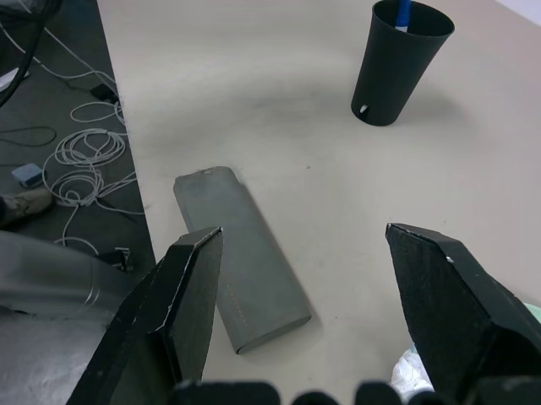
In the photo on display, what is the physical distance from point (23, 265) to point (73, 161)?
81.2 centimetres

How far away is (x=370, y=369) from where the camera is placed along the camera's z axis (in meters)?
0.234

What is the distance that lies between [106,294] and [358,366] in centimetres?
42.1

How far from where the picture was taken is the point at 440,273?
7.3cm

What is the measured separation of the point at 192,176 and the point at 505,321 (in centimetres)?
26.9

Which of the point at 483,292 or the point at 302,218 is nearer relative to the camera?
the point at 483,292

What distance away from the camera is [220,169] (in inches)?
12.19

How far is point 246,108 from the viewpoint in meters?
0.397

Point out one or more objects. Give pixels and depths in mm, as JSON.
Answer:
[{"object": "blue marker", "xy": [405, 13], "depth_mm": 358}, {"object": "crumpled white tissue", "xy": [412, 371], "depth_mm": 188}]

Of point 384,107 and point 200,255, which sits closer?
point 200,255

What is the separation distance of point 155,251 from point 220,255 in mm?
193

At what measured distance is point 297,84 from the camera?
1.443ft

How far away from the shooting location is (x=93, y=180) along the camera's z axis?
1.062 meters

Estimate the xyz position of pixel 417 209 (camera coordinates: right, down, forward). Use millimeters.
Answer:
(148, 5, 329)

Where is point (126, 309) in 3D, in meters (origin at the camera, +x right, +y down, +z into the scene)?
(-0.027, 0.021, 0.065)

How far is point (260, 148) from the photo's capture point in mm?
360

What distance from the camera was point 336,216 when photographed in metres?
0.314

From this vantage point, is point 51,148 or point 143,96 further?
point 51,148
